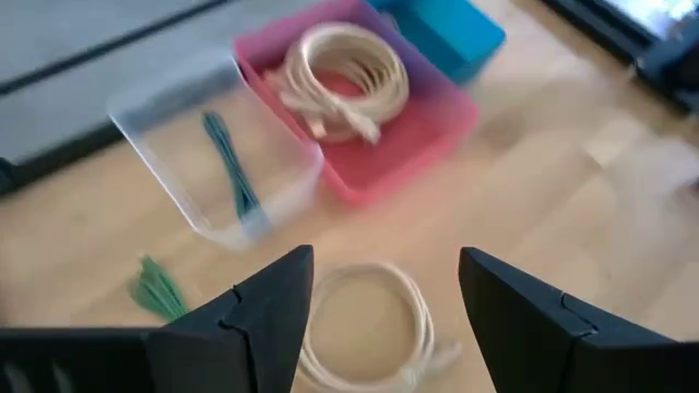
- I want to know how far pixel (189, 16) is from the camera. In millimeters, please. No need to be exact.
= 1652
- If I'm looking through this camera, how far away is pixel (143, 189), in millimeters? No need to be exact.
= 398
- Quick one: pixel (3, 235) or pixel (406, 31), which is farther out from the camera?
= pixel (406, 31)
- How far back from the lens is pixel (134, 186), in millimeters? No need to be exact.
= 398
